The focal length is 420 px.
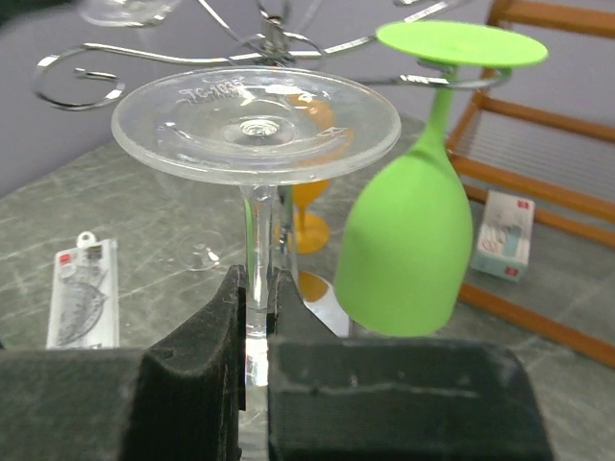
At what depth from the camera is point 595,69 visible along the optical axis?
0.548 metres

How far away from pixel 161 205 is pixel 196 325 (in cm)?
56.3

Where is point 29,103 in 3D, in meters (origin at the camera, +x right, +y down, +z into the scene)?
(-0.433, -0.198, 0.615)

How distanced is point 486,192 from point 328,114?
20.09 inches

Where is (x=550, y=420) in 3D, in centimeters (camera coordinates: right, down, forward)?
(23.3, 18.3, 41.4)

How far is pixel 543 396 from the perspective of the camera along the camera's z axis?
16.88 inches

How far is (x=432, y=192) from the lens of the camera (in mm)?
228

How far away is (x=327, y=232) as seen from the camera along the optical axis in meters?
0.570

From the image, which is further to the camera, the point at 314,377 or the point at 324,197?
the point at 324,197

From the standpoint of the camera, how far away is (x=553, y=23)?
1.110 ft

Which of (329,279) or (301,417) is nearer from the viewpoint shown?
(301,417)

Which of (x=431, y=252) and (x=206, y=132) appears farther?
(x=431, y=252)

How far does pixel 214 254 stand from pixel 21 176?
1.274ft

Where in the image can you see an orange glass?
(311, 235)

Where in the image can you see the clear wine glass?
(256,125)

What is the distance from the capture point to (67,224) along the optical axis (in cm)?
59.0

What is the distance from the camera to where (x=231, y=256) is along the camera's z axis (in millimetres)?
549

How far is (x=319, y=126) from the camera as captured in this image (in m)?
0.109

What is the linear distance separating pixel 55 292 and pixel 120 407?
572 millimetres
